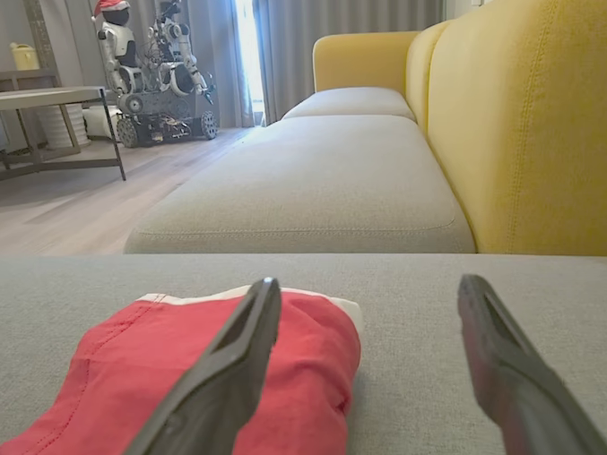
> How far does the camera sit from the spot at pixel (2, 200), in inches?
88.9 in
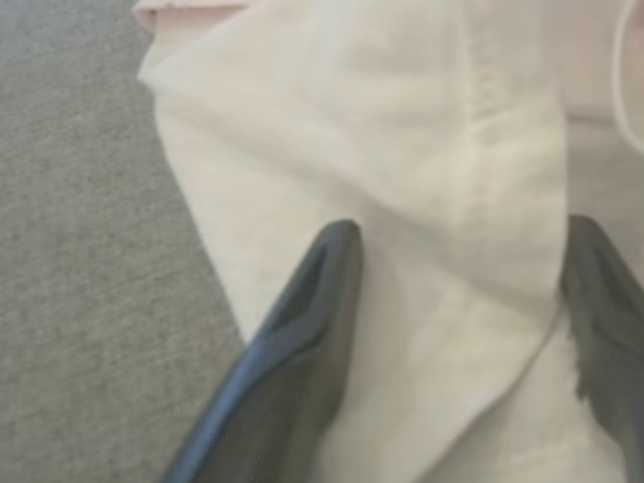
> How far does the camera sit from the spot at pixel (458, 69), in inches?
3.7 in
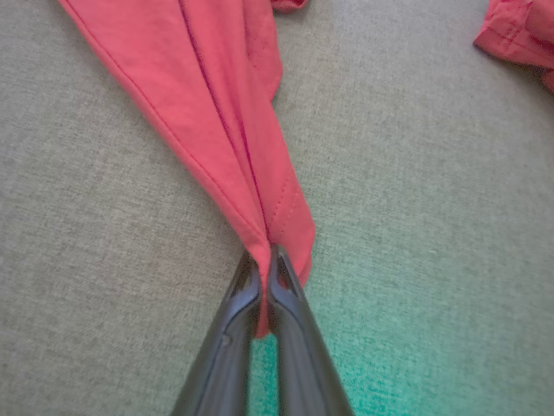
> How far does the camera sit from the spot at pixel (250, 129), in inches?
4.5 in
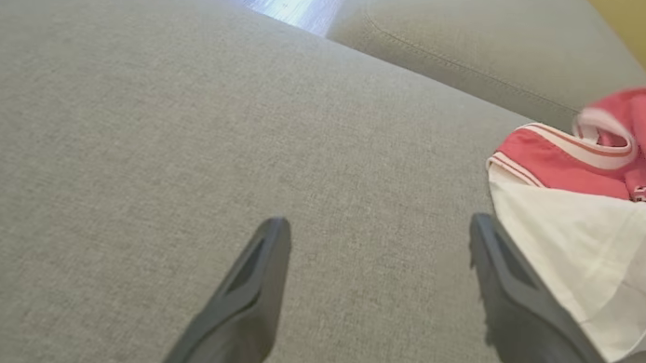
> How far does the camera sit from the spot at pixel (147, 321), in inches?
6.8 in
